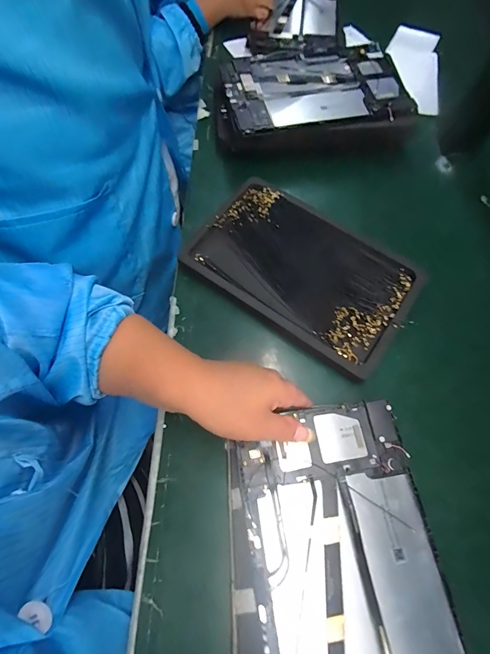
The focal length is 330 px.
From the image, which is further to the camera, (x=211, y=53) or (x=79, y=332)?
(x=211, y=53)

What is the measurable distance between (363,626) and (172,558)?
0.524ft

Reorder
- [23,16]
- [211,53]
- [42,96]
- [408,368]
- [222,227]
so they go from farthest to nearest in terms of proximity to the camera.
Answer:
1. [211,53]
2. [222,227]
3. [408,368]
4. [42,96]
5. [23,16]

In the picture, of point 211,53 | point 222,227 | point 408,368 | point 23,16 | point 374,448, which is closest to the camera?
point 23,16

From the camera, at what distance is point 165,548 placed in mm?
289

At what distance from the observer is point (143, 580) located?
11.00 inches

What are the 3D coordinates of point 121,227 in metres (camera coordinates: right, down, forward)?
(-0.140, -0.113, 0.370)

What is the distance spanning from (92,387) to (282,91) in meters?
0.44

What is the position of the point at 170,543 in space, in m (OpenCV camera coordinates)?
(-0.066, 0.193, 0.291)

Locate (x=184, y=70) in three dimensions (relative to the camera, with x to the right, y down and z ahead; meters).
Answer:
(-0.107, -0.457, 0.582)

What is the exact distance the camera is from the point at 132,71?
28.0cm

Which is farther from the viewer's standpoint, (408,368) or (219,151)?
(219,151)

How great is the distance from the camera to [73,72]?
235mm

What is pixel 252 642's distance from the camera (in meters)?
0.24

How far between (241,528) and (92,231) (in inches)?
12.57

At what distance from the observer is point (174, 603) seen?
0.28 metres

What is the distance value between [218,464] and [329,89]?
49.1 centimetres

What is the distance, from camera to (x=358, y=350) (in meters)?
0.34

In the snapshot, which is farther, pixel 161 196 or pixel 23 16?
pixel 161 196

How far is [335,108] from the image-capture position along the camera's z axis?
16.78 inches

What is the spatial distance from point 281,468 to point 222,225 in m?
0.28

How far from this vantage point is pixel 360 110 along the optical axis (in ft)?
1.40

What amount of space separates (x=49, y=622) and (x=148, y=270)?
1.185 feet
